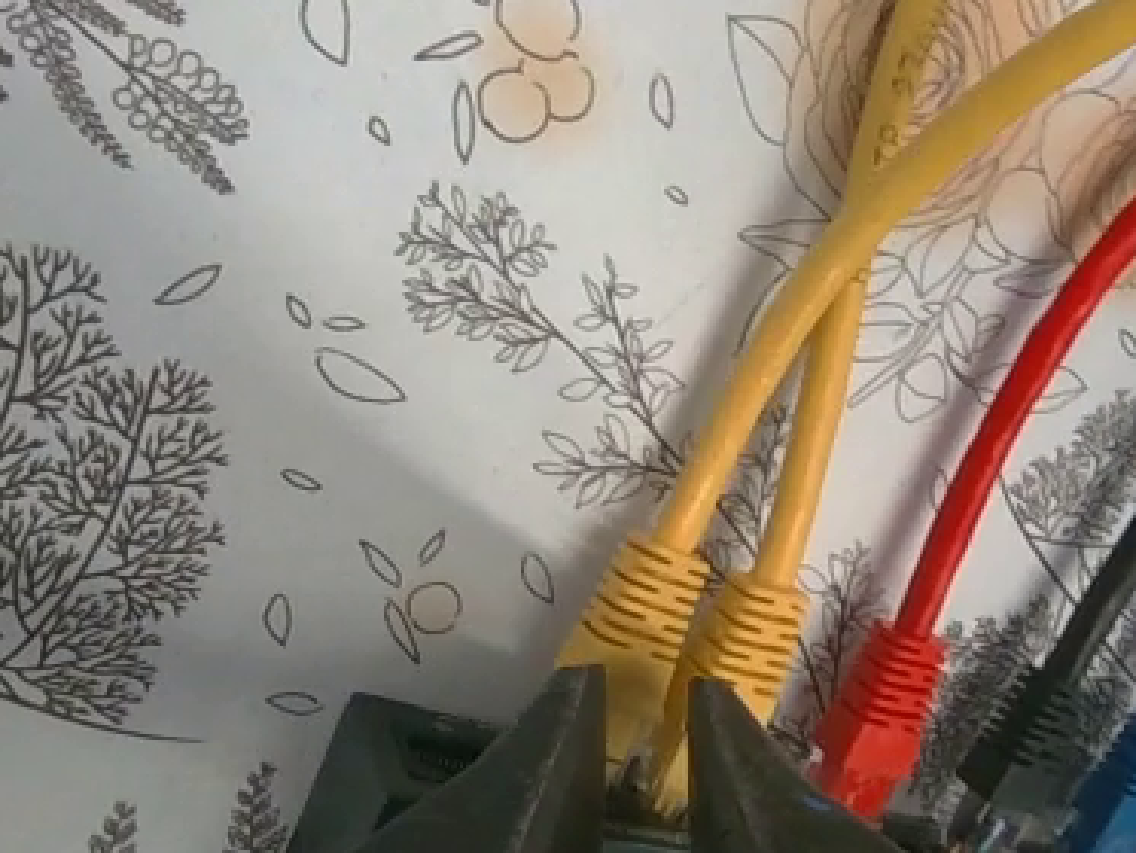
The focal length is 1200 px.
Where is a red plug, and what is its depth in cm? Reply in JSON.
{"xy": [875, 723], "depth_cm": 17.3}
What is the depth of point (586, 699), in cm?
13.3
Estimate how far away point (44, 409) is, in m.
0.128
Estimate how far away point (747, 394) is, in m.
0.148
